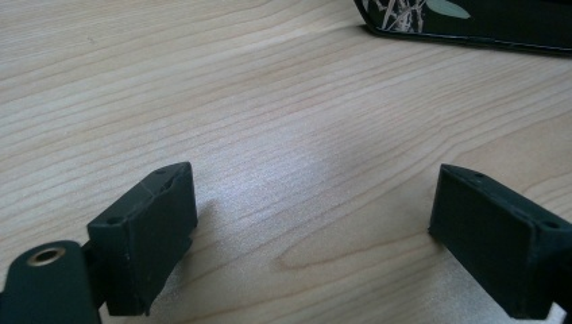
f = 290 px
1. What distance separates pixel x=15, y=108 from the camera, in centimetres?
Maybe 12.0cm.
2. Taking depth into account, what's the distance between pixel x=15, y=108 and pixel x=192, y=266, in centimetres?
I get 10.3cm.
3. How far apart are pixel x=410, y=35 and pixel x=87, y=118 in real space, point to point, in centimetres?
Straight line: 15.1cm.
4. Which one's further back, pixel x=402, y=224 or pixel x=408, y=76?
Pixel x=408, y=76 lies farther out.
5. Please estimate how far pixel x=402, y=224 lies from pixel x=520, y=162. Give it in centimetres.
Best guess: 5.6cm.
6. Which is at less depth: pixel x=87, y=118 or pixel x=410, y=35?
Pixel x=87, y=118 is closer to the camera.
